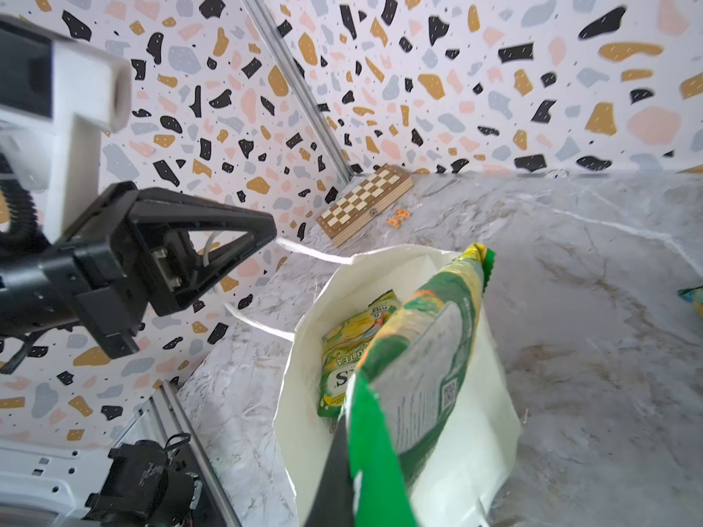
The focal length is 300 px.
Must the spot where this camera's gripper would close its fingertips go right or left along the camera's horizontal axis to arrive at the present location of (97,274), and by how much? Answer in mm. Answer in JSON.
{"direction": "left", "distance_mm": 123}

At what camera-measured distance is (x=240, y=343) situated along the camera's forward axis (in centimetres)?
66.5

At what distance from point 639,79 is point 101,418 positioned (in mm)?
1121

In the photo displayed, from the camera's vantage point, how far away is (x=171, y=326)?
70.4 cm

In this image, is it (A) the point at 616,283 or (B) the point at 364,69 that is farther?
(B) the point at 364,69

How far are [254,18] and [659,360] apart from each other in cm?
93.3

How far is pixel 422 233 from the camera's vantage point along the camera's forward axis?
60.5 centimetres

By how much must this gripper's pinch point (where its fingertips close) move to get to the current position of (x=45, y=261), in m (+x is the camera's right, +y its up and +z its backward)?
(-0.137, 0.051, -0.039)

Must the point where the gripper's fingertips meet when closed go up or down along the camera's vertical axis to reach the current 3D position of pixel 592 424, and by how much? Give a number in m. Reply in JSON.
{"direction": "down", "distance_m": 0.107}

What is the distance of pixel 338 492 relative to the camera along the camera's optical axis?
6.4 cm

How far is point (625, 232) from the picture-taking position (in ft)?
1.342

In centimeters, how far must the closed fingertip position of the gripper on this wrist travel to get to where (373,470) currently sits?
2.8

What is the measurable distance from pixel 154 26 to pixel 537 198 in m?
0.801

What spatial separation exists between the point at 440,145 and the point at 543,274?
0.380 meters

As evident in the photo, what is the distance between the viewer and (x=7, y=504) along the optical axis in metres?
0.322

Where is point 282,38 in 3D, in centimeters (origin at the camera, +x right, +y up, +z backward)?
(-16.9, 51.9, -72.5)

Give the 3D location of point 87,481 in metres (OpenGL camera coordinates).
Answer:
(-0.317, -0.246, -0.359)

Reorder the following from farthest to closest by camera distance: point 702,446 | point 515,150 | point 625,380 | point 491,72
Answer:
point 515,150
point 491,72
point 625,380
point 702,446

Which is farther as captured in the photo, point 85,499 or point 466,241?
point 466,241

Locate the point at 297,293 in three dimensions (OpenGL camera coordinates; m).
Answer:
(-0.124, -0.064, -0.683)

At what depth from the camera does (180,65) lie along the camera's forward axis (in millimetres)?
631

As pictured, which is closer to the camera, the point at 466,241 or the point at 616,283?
the point at 616,283

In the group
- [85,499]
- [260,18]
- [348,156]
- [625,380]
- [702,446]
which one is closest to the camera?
[702,446]

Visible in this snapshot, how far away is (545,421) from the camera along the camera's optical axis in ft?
1.061

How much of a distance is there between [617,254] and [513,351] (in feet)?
0.632

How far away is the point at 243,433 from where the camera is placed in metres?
0.509

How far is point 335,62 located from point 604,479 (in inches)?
31.66
